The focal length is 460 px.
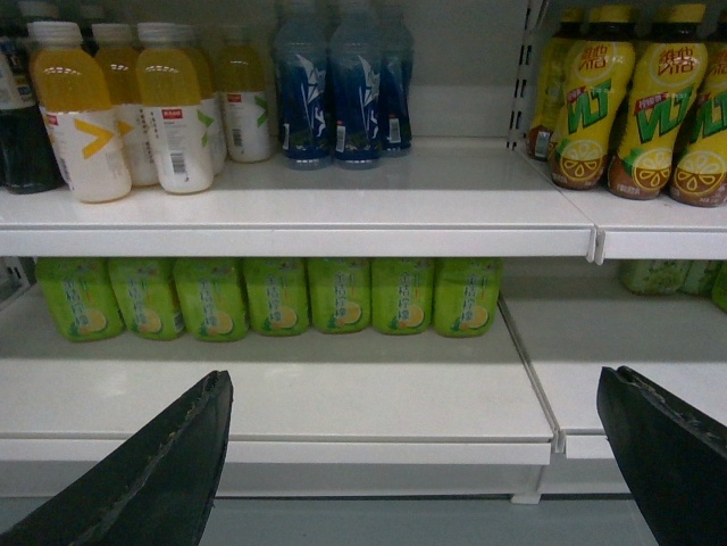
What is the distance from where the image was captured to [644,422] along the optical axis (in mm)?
85

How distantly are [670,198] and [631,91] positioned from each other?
0.467 ft

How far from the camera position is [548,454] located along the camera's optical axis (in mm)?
580

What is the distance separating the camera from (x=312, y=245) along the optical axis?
48.6cm

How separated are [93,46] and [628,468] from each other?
65.0 centimetres

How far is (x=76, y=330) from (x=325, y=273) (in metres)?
0.407

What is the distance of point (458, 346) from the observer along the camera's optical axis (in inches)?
28.60

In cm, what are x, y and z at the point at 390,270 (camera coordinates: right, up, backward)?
(2.5, 1.7, -67.8)

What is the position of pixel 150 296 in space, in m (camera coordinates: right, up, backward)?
(-0.337, -0.022, -0.683)

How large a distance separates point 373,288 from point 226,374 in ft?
1.993

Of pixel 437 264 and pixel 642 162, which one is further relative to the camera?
pixel 437 264

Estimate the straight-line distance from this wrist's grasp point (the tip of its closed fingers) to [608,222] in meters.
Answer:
0.476

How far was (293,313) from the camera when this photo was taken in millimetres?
715

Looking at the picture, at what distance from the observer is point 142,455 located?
0.071m

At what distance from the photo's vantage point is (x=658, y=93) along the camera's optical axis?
19.52 inches

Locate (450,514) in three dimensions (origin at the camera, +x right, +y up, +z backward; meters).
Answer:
(0.114, -0.344, -0.666)

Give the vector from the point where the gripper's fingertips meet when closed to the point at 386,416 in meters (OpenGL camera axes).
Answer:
(0.009, -0.158, -0.505)

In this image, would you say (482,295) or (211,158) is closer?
(211,158)

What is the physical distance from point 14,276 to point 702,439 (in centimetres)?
113.4

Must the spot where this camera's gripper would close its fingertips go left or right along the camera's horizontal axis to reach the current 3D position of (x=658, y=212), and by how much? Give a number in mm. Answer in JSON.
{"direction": "right", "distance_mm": 322}

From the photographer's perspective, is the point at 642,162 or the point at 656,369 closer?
the point at 642,162

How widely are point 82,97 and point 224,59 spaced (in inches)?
8.20

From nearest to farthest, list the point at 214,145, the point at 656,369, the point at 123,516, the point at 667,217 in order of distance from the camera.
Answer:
the point at 123,516, the point at 667,217, the point at 214,145, the point at 656,369

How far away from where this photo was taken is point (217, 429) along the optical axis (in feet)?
0.297

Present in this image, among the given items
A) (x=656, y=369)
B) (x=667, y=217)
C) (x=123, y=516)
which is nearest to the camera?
(x=123, y=516)

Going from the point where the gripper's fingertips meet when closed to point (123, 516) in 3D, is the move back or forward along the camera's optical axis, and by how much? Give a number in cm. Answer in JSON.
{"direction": "back", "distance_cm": 3.9}

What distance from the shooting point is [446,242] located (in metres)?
0.486
